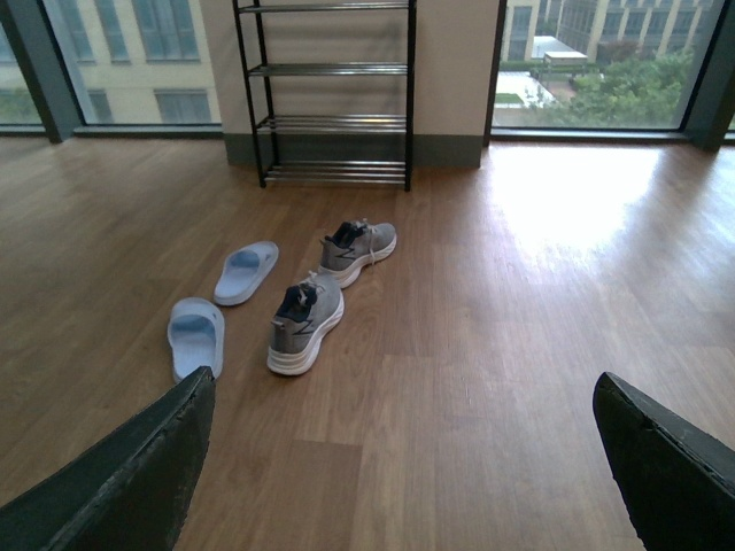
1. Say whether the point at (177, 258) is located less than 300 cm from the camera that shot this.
yes
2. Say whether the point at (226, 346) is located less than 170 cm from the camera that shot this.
yes
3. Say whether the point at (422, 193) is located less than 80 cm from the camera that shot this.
no
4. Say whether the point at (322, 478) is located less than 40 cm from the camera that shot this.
no
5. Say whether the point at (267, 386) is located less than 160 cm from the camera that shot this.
yes
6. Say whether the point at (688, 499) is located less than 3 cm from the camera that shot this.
no
